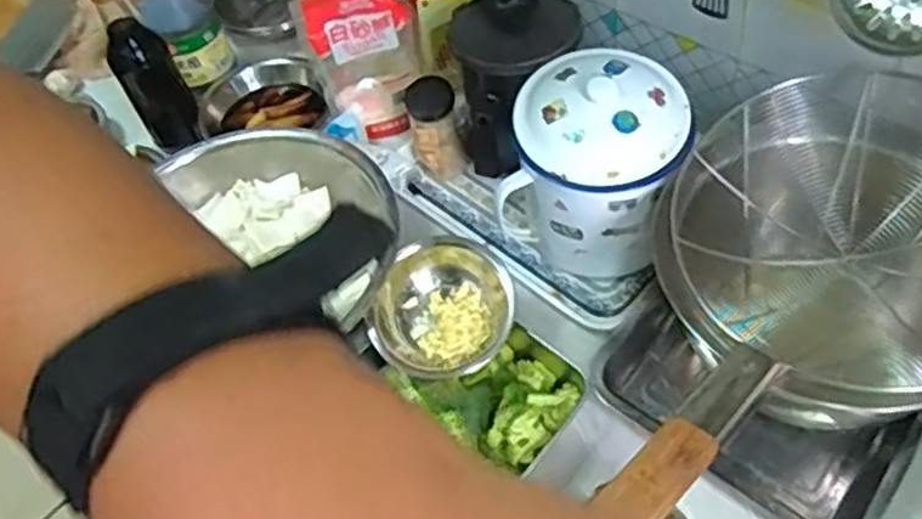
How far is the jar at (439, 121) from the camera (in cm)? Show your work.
Endpoints: (424, 75), (445, 180)
Actual span ≈ 11.9 cm
Apparent span = √((445 − 424)² + (180 − 75)²) = 107 px
Focal length ≈ 840 px
Depth = focal length × actual span ÷ apparent span = 840 × 11.9 ÷ 107 = 93.4 cm
